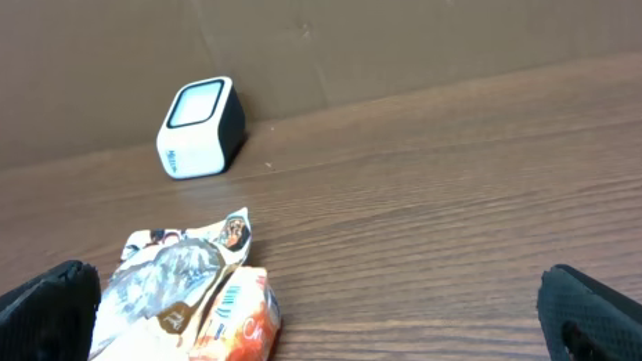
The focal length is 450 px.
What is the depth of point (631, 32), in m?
0.55
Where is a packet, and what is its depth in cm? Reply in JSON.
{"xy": [237, 336], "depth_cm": 27.7}
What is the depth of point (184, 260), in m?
0.37
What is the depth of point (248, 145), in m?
0.62
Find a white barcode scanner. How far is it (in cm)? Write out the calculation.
Location: (199, 139)
Opposite edges: (157, 137), (244, 120)
Size in the image = sqrt((244 - 157)^2 + (137 - 120)^2) = 89 px
Real size: about 11.7 cm
Depth = focal length * real size / size in the image = 450 * 11.7 / 89 = 59.2 cm
